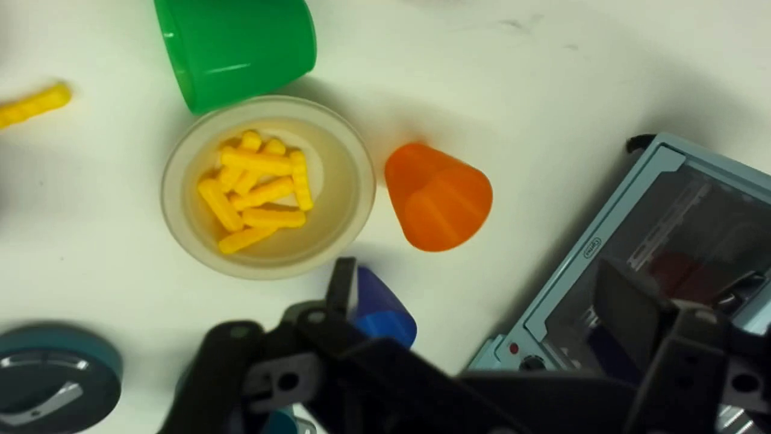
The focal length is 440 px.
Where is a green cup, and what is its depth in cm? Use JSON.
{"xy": [239, 41], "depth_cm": 24.6}
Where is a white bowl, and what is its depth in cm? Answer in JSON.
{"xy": [287, 118], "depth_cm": 30.9}
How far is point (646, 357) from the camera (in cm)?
13.0
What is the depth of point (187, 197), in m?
0.321
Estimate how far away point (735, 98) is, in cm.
50.3
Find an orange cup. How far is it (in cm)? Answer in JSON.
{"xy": [426, 176], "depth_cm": 32.4}
